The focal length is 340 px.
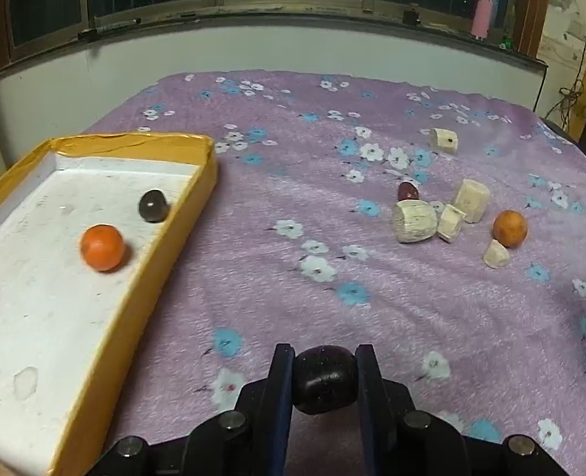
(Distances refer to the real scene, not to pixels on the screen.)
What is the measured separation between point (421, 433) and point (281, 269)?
17.3 centimetres

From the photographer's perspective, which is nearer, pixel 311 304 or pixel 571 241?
pixel 311 304

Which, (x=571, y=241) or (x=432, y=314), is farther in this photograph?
(x=571, y=241)

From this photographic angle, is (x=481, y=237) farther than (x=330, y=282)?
Yes

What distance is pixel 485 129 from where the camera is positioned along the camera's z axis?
0.45 meters

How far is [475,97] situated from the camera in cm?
58.4

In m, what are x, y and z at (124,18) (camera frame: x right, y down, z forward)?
(-0.770, -0.984, 1.174)

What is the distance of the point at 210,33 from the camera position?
112.1 centimetres

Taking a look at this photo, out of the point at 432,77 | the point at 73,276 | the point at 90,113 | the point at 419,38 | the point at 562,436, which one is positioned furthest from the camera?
the point at 90,113

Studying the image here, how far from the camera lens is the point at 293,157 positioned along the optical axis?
355 mm

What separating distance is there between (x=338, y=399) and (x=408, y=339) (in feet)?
0.34

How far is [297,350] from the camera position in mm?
184

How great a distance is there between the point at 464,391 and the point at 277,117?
14.28 inches

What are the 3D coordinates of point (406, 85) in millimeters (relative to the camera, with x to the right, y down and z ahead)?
(215, -304, 607)

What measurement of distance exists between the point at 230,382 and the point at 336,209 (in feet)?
0.55

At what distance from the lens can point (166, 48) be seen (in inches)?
45.54

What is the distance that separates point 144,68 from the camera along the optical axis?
120.6 cm

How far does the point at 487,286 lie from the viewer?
221 mm

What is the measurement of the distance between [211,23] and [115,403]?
132.1 cm

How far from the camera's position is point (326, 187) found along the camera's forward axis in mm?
309

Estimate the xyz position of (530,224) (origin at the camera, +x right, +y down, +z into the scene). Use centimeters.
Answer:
(23.2, -1.8, 28.2)

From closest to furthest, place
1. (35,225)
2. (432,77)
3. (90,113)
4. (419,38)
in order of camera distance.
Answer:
(35,225) < (419,38) < (432,77) < (90,113)

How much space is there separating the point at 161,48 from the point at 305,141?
1141 mm
